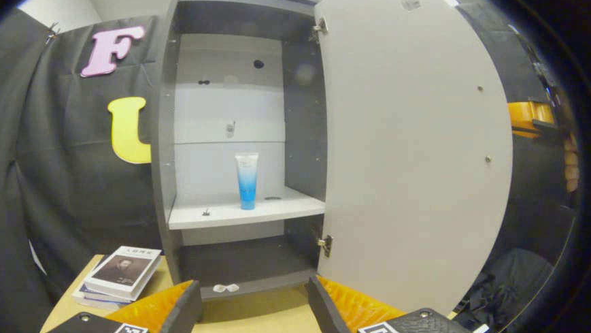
Which is closer to where the photo was taken from, the white shelf located at (243, 212) or the spot at pixel (313, 145)?
Answer: The white shelf located at (243, 212).
How far is the spot at pixel (287, 216) from where the picture was taken, in m?
Answer: Around 0.455 meters.
Looking at this photo, is the spot at pixel (76, 150) farther from the camera than the spot at pixel (331, 66)? Return a boolean.
Answer: True
i need the depth for the spot at pixel (378, 306)
Measure in m.
Answer: Around 0.096 meters.
Can you tell how far the spot at pixel (264, 199) is from the camera, in m?
Answer: Around 0.560 meters.
What's the distance from my viewpoint to the spot at pixel (183, 94), in m?
Answer: Around 0.599 meters.
